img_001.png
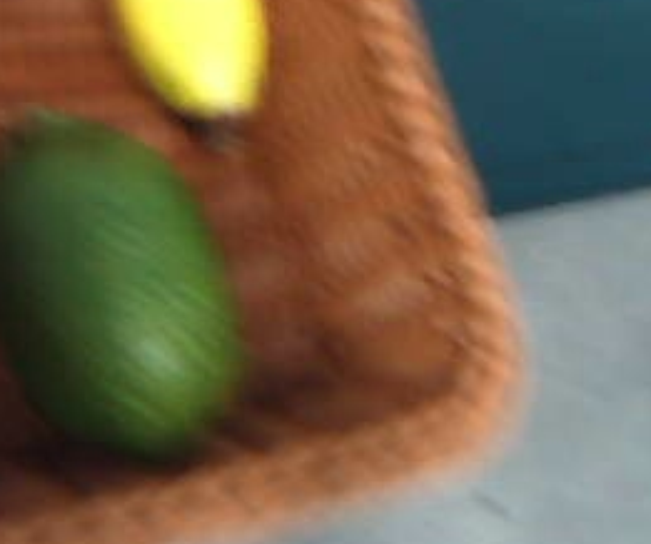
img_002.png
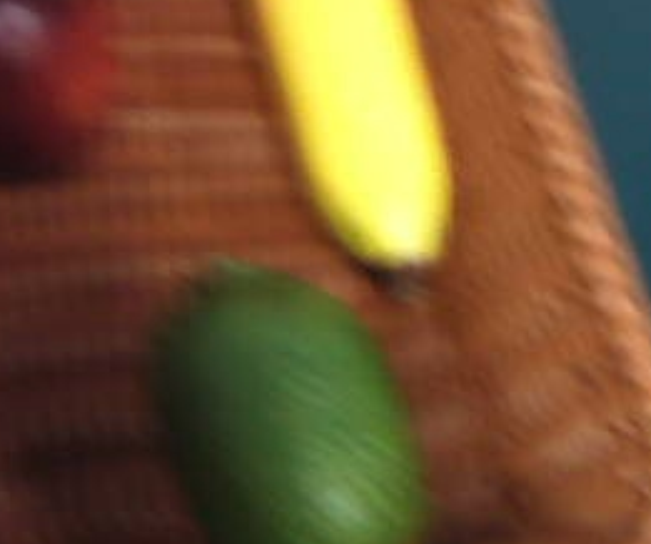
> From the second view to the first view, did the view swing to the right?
yes
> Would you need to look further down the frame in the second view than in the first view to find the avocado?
yes
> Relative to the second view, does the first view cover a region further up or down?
down
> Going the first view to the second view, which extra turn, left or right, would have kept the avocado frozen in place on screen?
right
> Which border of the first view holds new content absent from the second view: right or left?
right
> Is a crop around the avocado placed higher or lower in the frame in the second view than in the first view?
lower
